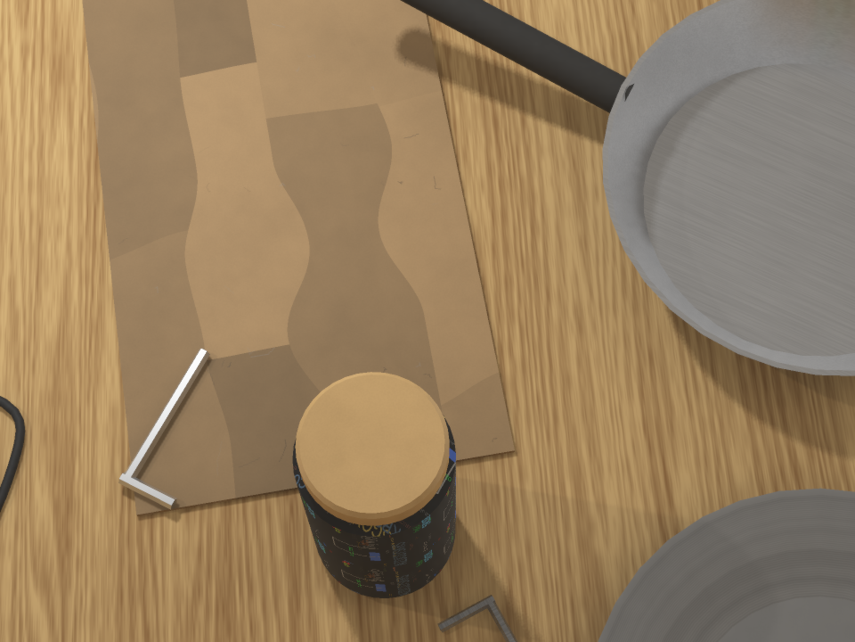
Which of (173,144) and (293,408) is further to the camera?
(173,144)

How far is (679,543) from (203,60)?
1.312 feet

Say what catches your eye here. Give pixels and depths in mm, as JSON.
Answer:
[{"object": "jar", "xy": [378, 483], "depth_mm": 695}]

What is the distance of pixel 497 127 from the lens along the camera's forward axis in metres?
0.935

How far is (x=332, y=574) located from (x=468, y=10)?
32.1 centimetres

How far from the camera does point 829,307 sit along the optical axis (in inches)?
34.79

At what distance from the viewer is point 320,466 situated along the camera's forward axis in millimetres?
699

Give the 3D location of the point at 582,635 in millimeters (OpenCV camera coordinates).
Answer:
(79, 161, 820)

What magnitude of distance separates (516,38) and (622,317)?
167 mm

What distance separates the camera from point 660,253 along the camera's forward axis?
0.898m

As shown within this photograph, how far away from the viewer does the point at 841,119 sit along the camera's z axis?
0.929 metres

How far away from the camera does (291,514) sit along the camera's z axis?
84.7cm

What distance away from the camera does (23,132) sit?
3.080ft

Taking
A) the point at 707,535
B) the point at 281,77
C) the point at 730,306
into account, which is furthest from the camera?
the point at 281,77

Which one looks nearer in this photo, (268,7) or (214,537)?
(214,537)

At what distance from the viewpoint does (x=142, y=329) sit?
88.6cm

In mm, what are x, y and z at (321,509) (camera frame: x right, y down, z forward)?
(-47, 84, 709)

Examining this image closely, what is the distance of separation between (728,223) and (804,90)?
0.100 metres
